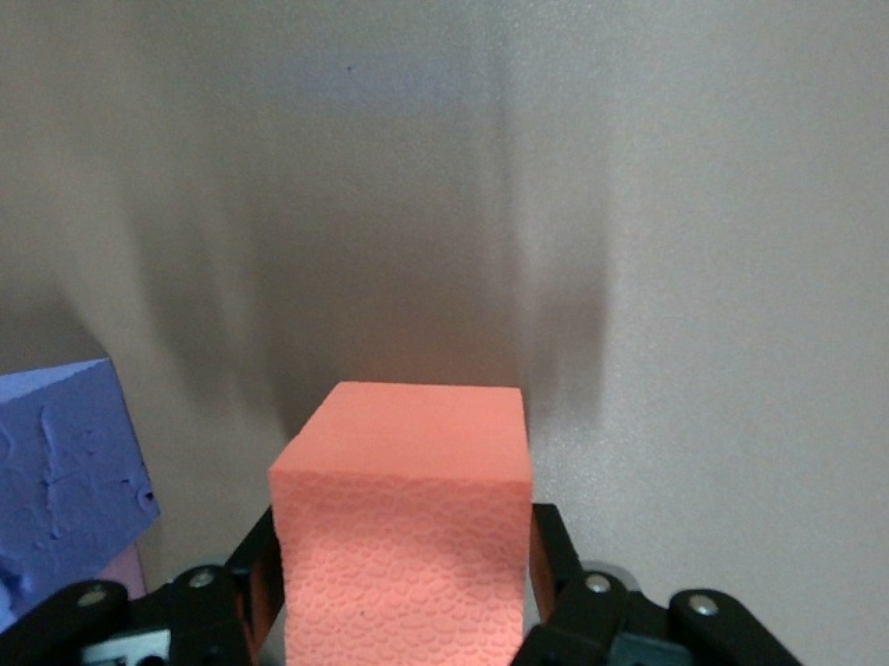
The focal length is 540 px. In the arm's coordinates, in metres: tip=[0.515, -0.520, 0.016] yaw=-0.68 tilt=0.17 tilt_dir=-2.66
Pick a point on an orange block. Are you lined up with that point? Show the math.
Orange block: pixel (403, 484)
Where the gripper would land: (415, 542)
Error right in the image ≈ 0.003 m
Error up in the image ≈ 0.039 m
Image right, in the arm's axes = (cos(yaw), sin(yaw)) = (cos(-0.68), sin(-0.68)) = (0.778, -0.629)
Image up, in the arm's axes = (-sin(yaw), cos(yaw)) = (0.629, 0.778)
Move = error right × image right + error up × image up = 0.003 × (0.778, -0.629) + 0.039 × (0.629, 0.778) = (0.027, 0.028) m
Goal = tip + move = (0.515, -0.520) + (0.027, 0.028) = (0.542, -0.492) m
Distance to move = √(0.027² + 0.028²) = 0.039 m
Lined up (within 0.02 m)? 0.039 ≥ 0.02, so no
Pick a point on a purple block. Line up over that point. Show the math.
Purple block: pixel (78, 502)
Where the gripper would land: (415, 542)
Error right in the image ≈ -0.102 m
Error up in the image ≈ 0.014 m
Image right, in the arm's axes = (cos(yaw), sin(yaw)) = (cos(-0.68), sin(-0.68)) = (0.778, -0.629)
Image up, in the arm's axes = (-sin(yaw), cos(yaw)) = (0.629, 0.778)
Move = error right × image right + error up × image up = -0.102 × (0.778, -0.629) + 0.014 × (0.629, 0.778) = (-0.071, 0.075) m
Goal = tip + move = (0.515, -0.520) + (-0.071, 0.075) = (0.444, -0.445) m
Distance to move = √((-0.071)² + 0.075²) = 0.103 m
Lined up before moving (within 0.02 m)? 0.103 ≥ 0.02, so no
